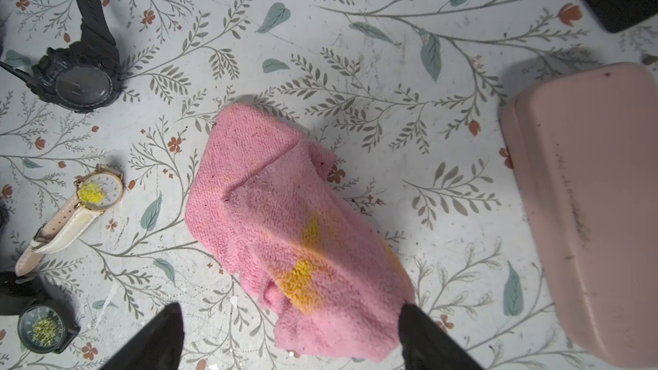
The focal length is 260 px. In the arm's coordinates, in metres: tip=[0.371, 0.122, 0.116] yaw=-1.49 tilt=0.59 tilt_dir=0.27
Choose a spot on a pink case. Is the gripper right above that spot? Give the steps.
Pink case: at (591, 217)
Spot straight below the gripper: (307, 282)
Error right in the image ≈ 0.168 m
Error up in the image ≈ 0.034 m
Image right, in the arm's axes = (cos(yaw), sin(yaw)) = (cos(-1.49), sin(-1.49)) = (0.081, -0.997)
Image up, in the arm's axes = (-sin(yaw), cos(yaw)) = (0.997, 0.081)
Move = error right · image right + error up · image up = 0.168 · (0.081, -0.997) + 0.034 · (0.997, 0.081) = (0.048, -0.165) m
Goal = tip + move = (0.371, 0.122) + (0.048, -0.165) = (0.419, -0.043) m
Distance to move = √(0.048² + (-0.165)²) = 0.172 m
Lined up (within 0.02 m)? 0.172 ≥ 0.02, so no
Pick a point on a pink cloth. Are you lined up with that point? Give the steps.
Pink cloth: at (288, 232)
Spot straight below the gripper: (307, 282)
Error right in the image ≈ -0.011 m
Error up in the image ≈ 0.024 m
Image right, in the arm's axes = (cos(yaw), sin(yaw)) = (cos(-1.49), sin(-1.49)) = (0.081, -0.997)
Image up, in the arm's axes = (-sin(yaw), cos(yaw)) = (0.997, 0.081)
Move = error right · image right + error up · image up = -0.011 · (0.081, -0.997) + 0.024 · (0.997, 0.081) = (0.023, 0.013) m
Goal = tip + move = (0.371, 0.122) + (0.023, 0.013) = (0.394, 0.135) m
Distance to move = √(0.023² + 0.013²) = 0.026 m
Lined up (within 0.02 m)? 0.026 ≥ 0.02, so no
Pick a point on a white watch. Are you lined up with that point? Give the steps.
White watch: at (100, 189)
Spot straight below the gripper: (307, 282)
Error right in the image ≈ -0.176 m
Error up in the image ≈ 0.050 m
Image right, in the arm's axes = (cos(yaw), sin(yaw)) = (cos(-1.49), sin(-1.49)) = (0.081, -0.997)
Image up, in the arm's axes = (-sin(yaw), cos(yaw)) = (0.997, 0.081)
Move = error right · image right + error up · image up = -0.176 · (0.081, -0.997) + 0.050 · (0.997, 0.081) = (0.036, 0.180) m
Goal = tip + move = (0.371, 0.122) + (0.036, 0.180) = (0.407, 0.302) m
Distance to move = √(0.036² + 0.180²) = 0.184 m
Lined up (within 0.02 m)? 0.184 ≥ 0.02, so no
